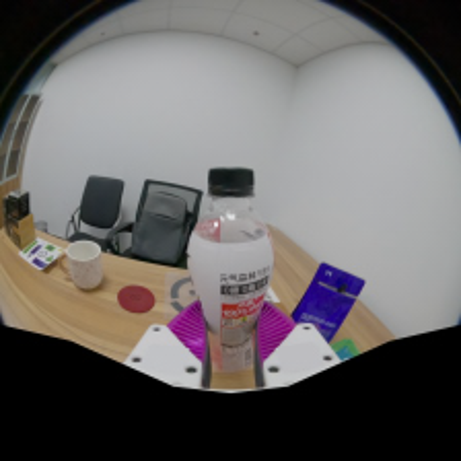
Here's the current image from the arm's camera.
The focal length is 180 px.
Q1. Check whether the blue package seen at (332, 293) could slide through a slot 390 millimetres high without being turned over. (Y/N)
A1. Y

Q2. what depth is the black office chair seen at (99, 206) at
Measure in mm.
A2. 1085 millimetres

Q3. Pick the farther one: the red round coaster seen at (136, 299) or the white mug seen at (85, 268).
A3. The red round coaster

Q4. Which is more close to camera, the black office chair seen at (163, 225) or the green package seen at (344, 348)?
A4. The green package

